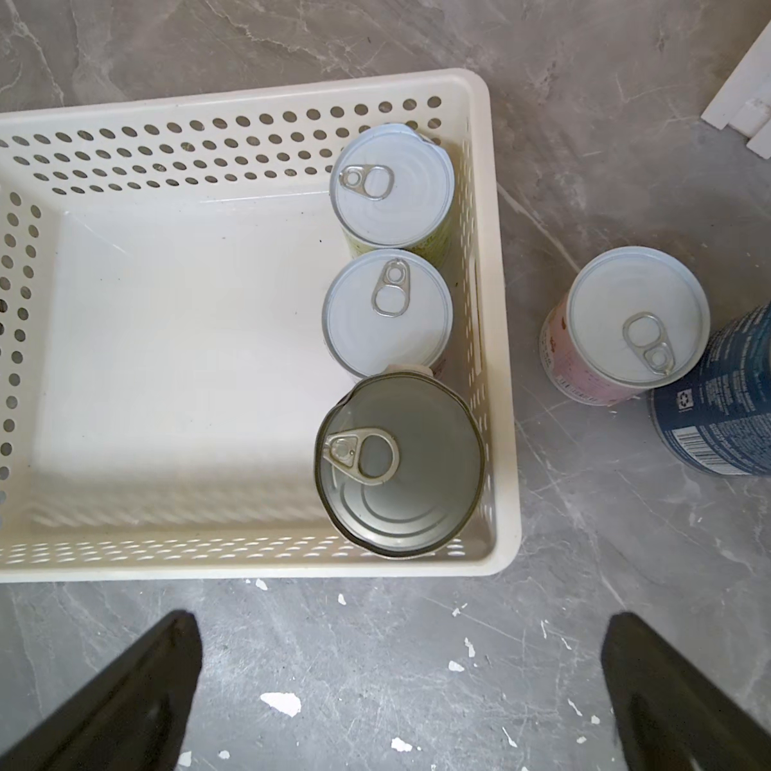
- What up/down adjustment of the end effector, in its own frame, centers it on the pink can near <626, 330>? Tell me briefly.
- Should be 0.9 cm up.
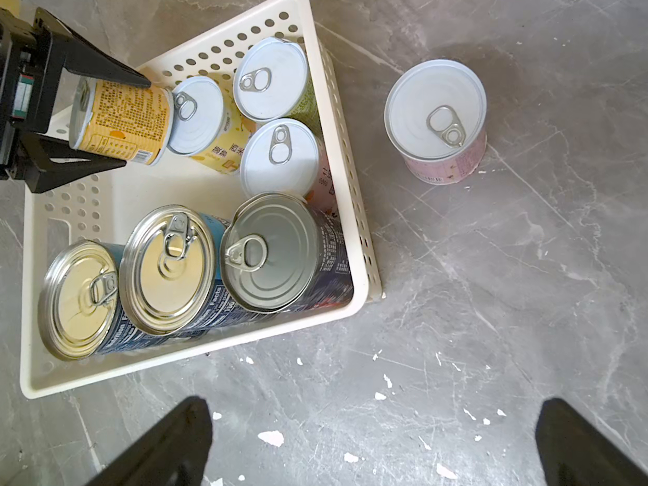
- What up/down adjustment of the end effector, in its own frame, centers it on the yellow-orange can near <122, 117>? Tell me briefly.
- Should be 2.5 cm up.
